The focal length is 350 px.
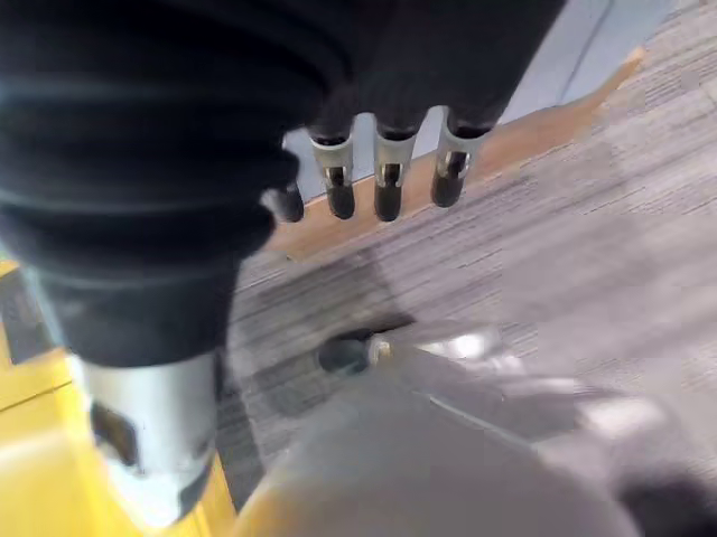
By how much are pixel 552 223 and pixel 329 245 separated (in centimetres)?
36.8

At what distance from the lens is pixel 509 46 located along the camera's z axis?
88 mm

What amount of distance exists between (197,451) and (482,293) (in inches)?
22.45

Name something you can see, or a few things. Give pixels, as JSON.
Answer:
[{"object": "floor", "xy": [539, 257]}]

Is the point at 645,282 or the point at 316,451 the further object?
the point at 645,282

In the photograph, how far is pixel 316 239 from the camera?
54.1 cm

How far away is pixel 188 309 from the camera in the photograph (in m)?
0.062

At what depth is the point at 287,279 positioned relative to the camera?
61.4 centimetres

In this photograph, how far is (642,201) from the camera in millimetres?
565

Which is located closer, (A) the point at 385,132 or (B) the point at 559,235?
(A) the point at 385,132

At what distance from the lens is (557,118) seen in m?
0.453

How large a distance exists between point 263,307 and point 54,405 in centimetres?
30.4

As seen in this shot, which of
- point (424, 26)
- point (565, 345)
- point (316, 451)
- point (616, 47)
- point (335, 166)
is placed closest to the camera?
point (424, 26)

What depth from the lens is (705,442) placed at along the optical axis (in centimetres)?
51.5

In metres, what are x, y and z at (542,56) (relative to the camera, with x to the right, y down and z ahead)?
(0.165, -0.190, 0.292)

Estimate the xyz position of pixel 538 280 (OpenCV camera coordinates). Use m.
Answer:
(0.318, -0.009, 0.577)

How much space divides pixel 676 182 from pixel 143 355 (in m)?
0.774

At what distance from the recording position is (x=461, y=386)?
0.612 feet
